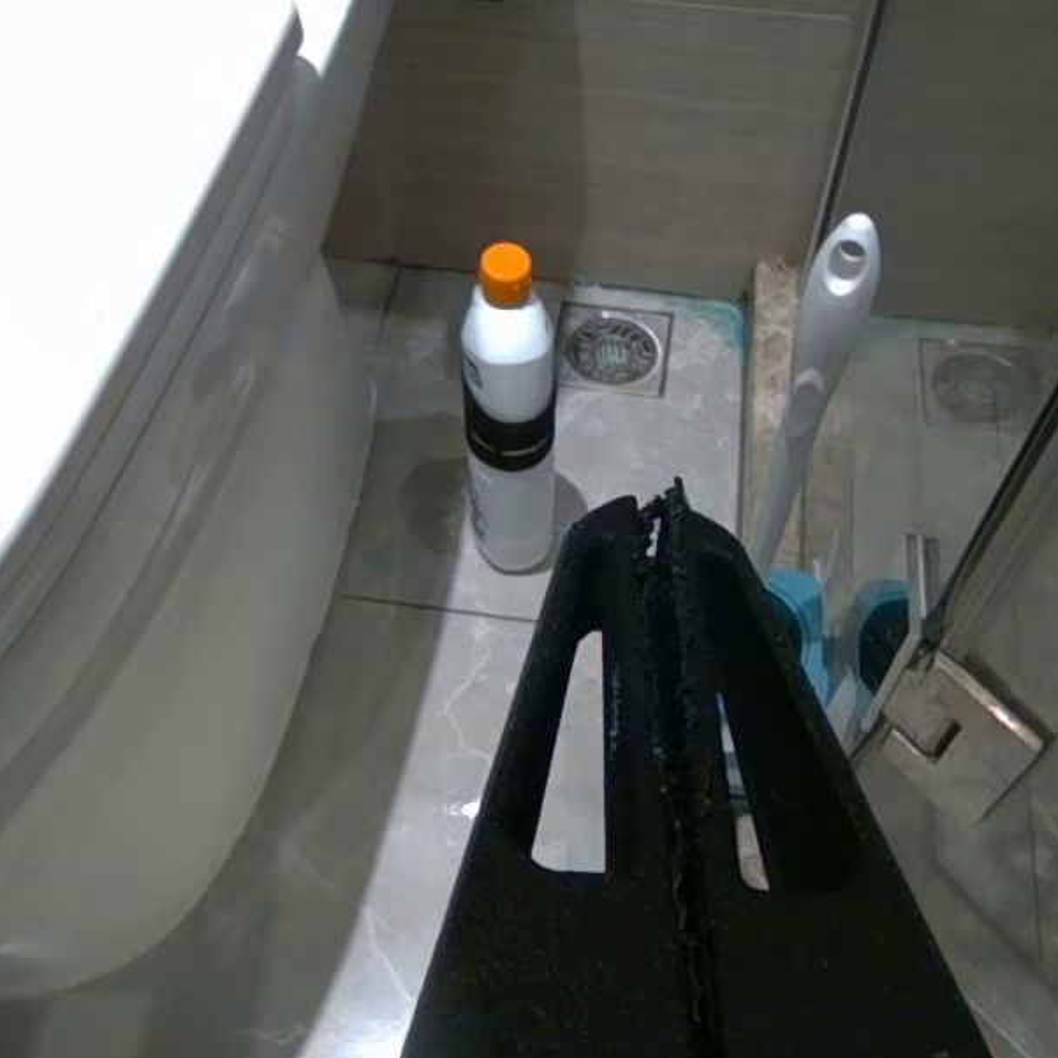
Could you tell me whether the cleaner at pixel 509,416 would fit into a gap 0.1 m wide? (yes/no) Yes.
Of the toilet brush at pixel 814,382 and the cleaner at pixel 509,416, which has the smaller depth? The toilet brush.
